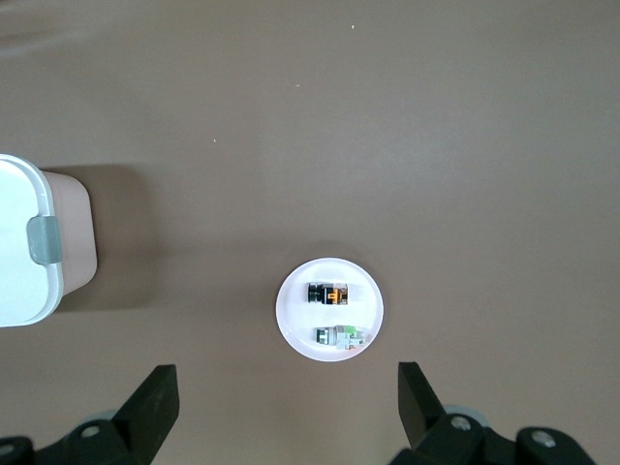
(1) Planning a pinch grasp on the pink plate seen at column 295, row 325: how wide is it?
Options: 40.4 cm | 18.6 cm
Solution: 18.6 cm
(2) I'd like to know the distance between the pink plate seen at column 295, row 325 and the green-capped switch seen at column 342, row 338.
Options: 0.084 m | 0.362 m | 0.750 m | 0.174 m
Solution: 0.084 m
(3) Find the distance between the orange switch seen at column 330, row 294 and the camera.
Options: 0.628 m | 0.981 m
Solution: 0.628 m
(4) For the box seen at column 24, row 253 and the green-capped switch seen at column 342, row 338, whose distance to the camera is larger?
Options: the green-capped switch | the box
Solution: the green-capped switch
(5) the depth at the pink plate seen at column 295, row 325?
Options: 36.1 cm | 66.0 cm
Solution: 66.0 cm
